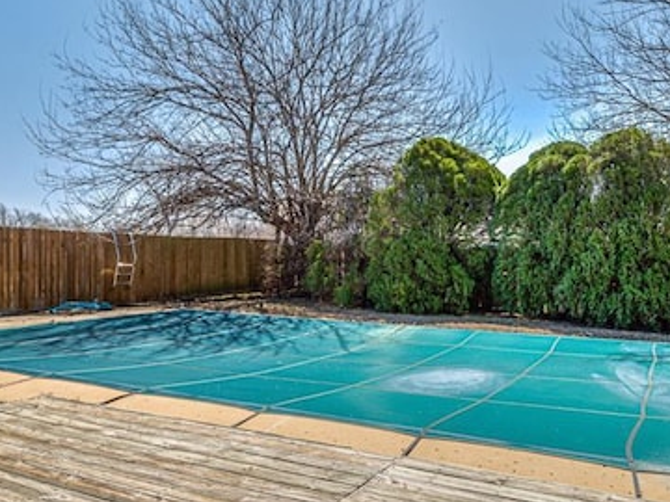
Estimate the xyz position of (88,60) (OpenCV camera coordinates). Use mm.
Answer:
(-4071, -3194, 9995)

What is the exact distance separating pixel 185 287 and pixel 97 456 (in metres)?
7.95

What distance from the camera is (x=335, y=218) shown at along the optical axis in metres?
9.17

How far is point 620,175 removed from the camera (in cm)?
620

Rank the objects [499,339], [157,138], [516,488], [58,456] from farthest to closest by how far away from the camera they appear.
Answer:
[157,138] → [499,339] → [58,456] → [516,488]

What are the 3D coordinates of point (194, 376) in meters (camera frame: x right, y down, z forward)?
(-0.99, 0.92, 4.07)

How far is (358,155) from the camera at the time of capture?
1023 cm

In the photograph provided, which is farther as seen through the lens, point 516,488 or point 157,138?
point 157,138

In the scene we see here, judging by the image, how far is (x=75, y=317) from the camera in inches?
307

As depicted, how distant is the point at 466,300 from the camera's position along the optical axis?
7420mm

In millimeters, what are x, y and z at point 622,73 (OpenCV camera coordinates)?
(4241, -2620, 7601)

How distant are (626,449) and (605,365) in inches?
79.3

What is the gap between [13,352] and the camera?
5.07 metres

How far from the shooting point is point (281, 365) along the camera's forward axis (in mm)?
4496

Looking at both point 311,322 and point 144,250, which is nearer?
point 311,322

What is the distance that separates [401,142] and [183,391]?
743 cm

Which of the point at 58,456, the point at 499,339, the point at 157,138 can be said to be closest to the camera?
the point at 58,456

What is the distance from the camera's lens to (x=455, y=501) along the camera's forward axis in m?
1.84

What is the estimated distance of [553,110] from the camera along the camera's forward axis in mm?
8373

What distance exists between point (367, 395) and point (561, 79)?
6.79 metres

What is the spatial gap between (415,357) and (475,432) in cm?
207

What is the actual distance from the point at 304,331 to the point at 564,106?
5465 millimetres
